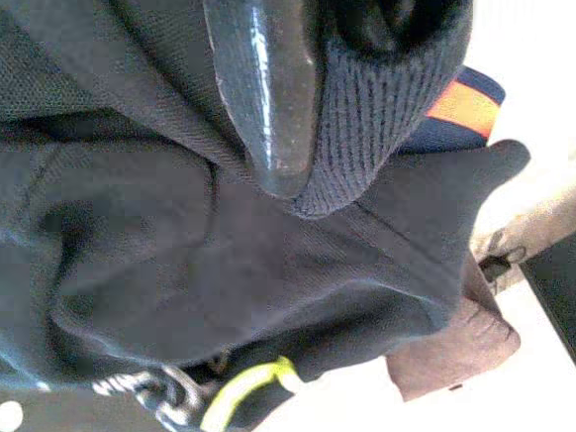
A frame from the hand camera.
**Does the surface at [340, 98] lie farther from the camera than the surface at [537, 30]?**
nope

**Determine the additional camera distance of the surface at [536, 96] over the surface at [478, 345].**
The surface at [536, 96] is 4.8 in farther back.

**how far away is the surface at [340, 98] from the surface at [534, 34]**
Approximately 38.0 in.

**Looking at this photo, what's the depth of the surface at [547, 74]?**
About 34.0 in.

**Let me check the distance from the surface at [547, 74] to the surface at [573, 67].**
Somewhere around 2.1 in.

